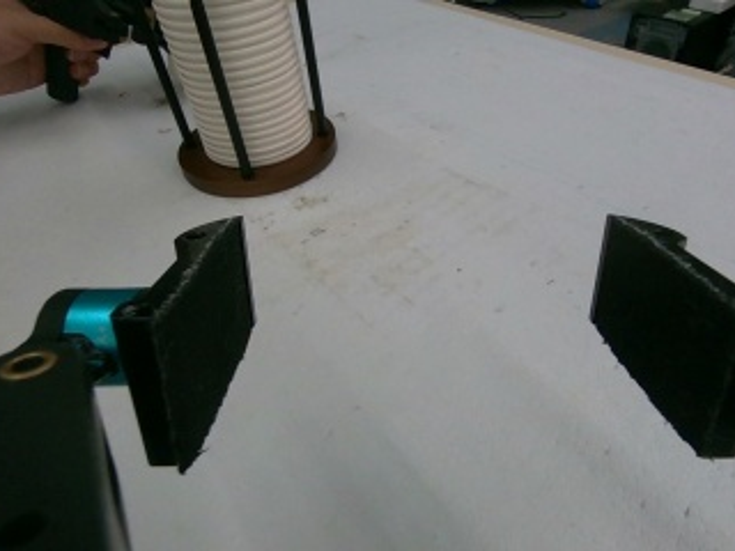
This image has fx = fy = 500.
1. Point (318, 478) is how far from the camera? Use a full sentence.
Point (318, 478) sits 17.9 centimetres from the camera.
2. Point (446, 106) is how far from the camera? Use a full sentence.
Point (446, 106) sits 38.6 centimetres from the camera.
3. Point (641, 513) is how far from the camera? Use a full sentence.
Point (641, 513) sits 15.9 centimetres from the camera.
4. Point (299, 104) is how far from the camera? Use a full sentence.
Point (299, 104) sits 31.6 centimetres from the camera.
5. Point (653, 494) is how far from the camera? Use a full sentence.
Point (653, 494) sits 16.3 centimetres from the camera.
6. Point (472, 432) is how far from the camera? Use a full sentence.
Point (472, 432) sits 18.6 centimetres from the camera.
